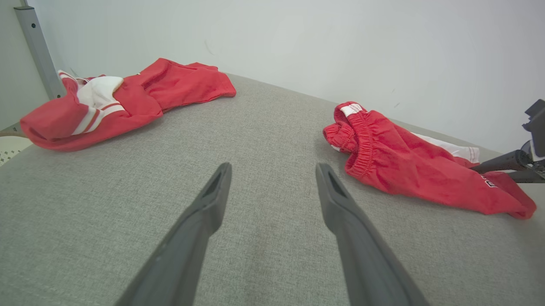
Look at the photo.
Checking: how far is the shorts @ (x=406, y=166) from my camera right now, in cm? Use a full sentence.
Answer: From where the picture was taken, the shorts @ (x=406, y=166) is about 22.4cm away.
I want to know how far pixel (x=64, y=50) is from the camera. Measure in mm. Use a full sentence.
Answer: Pixel (x=64, y=50) lies at roughly 607mm from the camera.
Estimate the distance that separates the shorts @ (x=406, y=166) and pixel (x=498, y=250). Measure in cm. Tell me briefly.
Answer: Straight-line distance, the shorts @ (x=406, y=166) to pixel (x=498, y=250): 14.5cm.
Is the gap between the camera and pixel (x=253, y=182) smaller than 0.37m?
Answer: yep
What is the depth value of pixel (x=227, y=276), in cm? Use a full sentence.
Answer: In this image, the depth of pixel (x=227, y=276) is roughly 15.9cm.
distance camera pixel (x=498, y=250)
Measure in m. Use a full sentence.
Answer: The range from the camera to pixel (x=498, y=250) is 0.216m.
